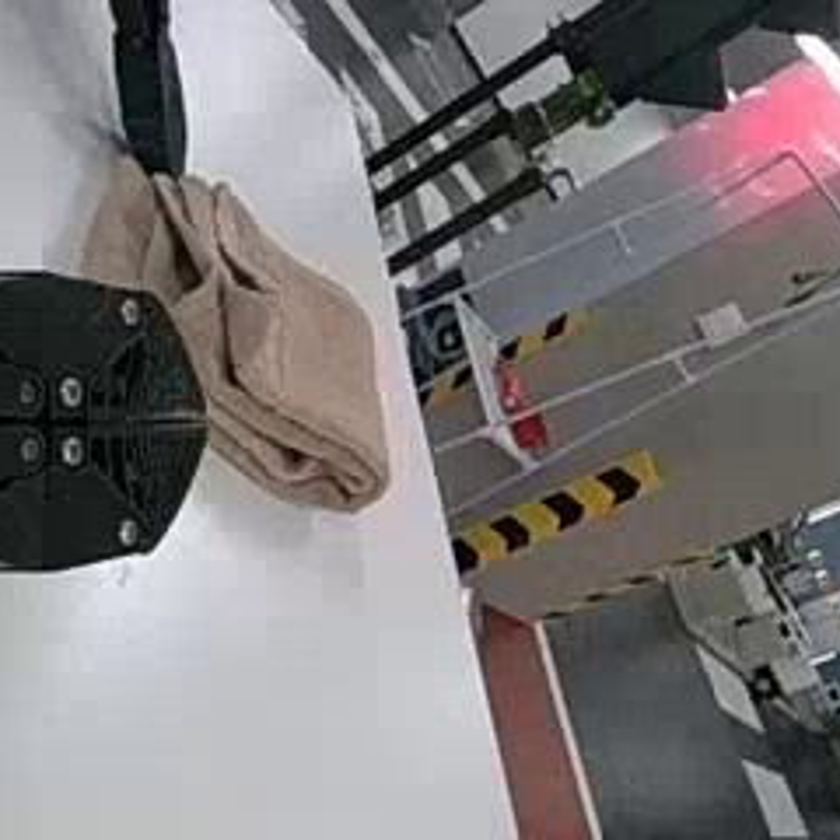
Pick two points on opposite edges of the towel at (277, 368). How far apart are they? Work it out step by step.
Physical size ≈ 22.1 cm
Opposite edges: (97, 210), (386, 464)
Size in pixels = √((386 − 97)² + (464 − 210)²) = 385 px
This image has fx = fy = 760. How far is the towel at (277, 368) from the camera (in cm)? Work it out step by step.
Distance = focal length × physical size / size in pixels = 760 × 22.1 / 385 = 43.6 cm
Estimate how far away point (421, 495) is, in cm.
64.9
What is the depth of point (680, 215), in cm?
261.4
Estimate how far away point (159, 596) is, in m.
0.34
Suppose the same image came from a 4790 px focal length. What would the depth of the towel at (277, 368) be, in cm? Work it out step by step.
Distance = focal length × physical size / size in pixels = 4790 × 22.1 / 385 = 275.0 cm
